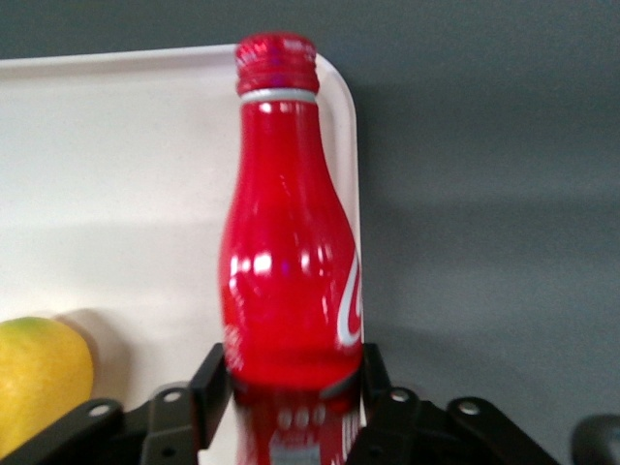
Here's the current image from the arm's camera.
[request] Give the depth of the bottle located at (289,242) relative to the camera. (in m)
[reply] It's roughly 0.110 meters from the lens.
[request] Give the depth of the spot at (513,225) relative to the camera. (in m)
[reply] It's roughly 0.172 meters from the lens.
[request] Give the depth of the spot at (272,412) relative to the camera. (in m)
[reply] It's roughly 0.117 meters from the lens.
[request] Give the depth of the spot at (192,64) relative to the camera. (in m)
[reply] It's roughly 0.170 meters from the lens.
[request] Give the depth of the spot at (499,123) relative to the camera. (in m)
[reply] It's roughly 0.168 meters from the lens.
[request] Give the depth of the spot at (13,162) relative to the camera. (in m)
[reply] It's roughly 0.181 meters from the lens.
